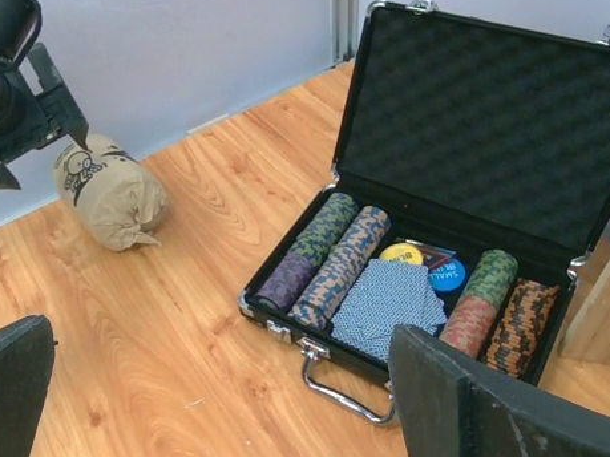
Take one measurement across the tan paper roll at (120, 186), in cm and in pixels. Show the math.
Real size ≈ 9.5 cm
Edges: (84, 224), (141, 166)
Size in the image = √((141 - 84)² + (224 - 166)²) = 81 px
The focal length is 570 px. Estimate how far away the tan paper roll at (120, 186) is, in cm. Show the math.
Depth = focal length × real size / size in the image = 570 × 9.5 / 81 = 66.9 cm
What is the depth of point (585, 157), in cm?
56.1
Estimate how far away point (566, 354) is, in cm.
56.5
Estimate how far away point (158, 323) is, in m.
0.656
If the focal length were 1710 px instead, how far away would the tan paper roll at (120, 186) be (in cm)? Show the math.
Depth = focal length × real size / size in the image = 1710 × 9.5 / 81 = 200.6 cm
